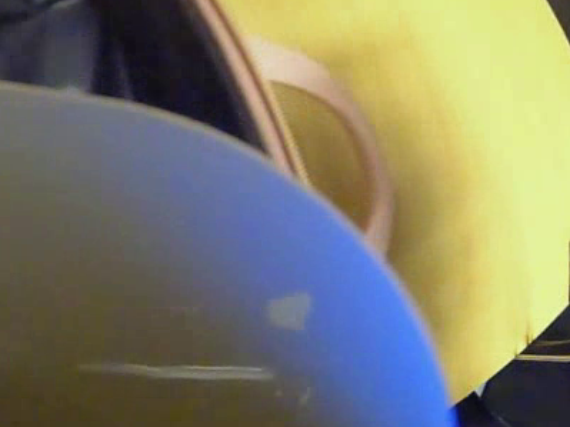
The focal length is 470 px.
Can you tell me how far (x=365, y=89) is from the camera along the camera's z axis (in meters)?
0.279

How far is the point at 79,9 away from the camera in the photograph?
0.192 meters

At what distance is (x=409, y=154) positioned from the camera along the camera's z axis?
29.9 centimetres

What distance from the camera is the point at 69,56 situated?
19.3 cm

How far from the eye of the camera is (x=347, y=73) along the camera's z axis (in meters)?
0.272

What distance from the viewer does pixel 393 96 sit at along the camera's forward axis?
29.1 centimetres

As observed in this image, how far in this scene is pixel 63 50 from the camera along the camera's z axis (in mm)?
191

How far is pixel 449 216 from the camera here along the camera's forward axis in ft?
1.066
